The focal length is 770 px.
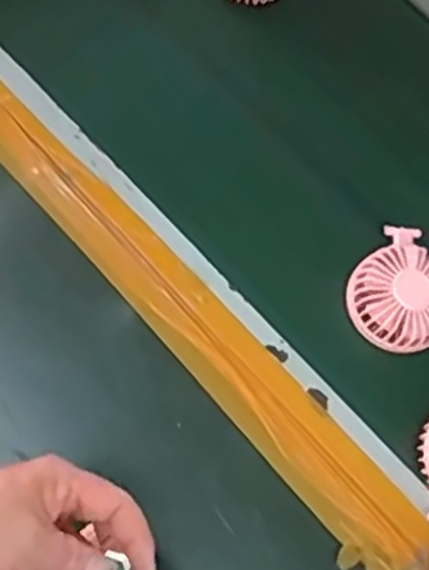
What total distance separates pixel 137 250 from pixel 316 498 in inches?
9.90

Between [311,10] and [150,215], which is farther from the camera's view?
[311,10]

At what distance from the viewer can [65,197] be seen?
2.208 ft

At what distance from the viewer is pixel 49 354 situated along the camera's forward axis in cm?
63.9

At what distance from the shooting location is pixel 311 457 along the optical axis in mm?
648

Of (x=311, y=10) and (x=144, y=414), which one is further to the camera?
(x=311, y=10)

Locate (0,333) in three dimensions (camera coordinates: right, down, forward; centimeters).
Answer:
(-17.9, 4.1, 64.0)

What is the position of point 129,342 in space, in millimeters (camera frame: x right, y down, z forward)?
(-72, 48, 649)

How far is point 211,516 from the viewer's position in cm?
63.4

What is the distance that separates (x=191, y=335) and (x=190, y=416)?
67 mm

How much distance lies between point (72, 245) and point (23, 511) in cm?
32.4

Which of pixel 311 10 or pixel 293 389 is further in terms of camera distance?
pixel 311 10

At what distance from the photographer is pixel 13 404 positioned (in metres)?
0.631

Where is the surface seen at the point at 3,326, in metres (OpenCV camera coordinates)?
(-0.177, 0.035, 0.642)

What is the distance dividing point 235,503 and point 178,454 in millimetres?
59

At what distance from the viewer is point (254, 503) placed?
0.638 m

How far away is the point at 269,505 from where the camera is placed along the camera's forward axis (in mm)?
638

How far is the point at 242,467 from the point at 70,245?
236mm

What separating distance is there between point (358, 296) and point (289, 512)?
18.5cm

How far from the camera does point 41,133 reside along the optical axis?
69.3 cm

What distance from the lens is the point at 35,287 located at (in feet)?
2.128
